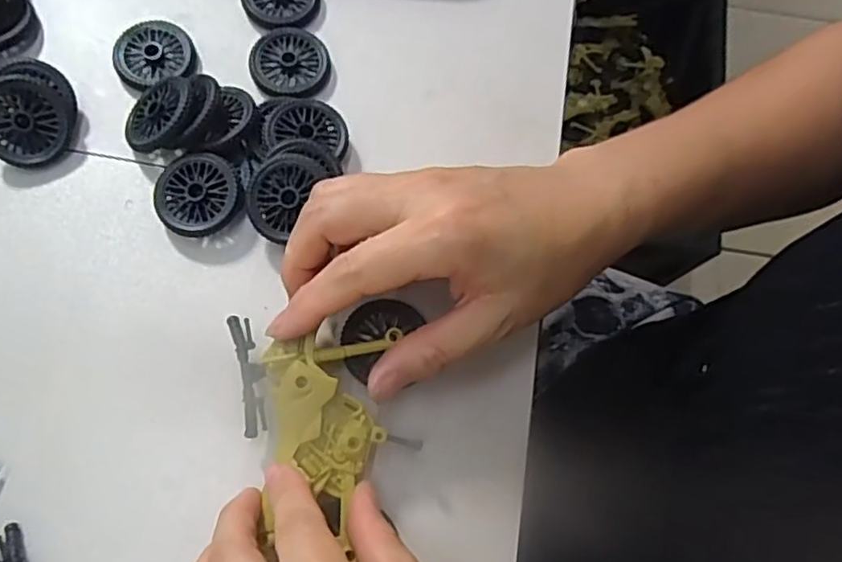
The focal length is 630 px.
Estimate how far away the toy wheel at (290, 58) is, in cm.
30.7
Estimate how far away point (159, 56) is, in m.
0.302
